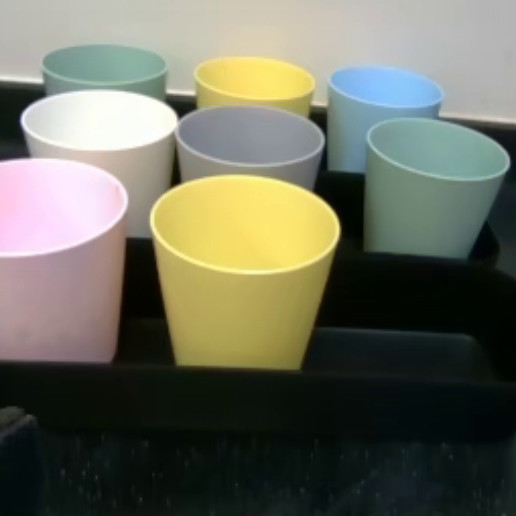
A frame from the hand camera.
Q1. If you stood in front of the camera facing into its lens, which hand would be on the side of the pink cup at pixel (x=25, y=218): left or right?
1. left
2. right
A1. 2. right

Q2. If I want to set a napkin beside the yellow cup at pixel (x=246, y=230) on the side away from the pink cup at pixel (x=25, y=218), which side of the yellow cup at pixel (x=246, y=230) is that in the image, left or right?
1. right
2. left
A2. 1. right

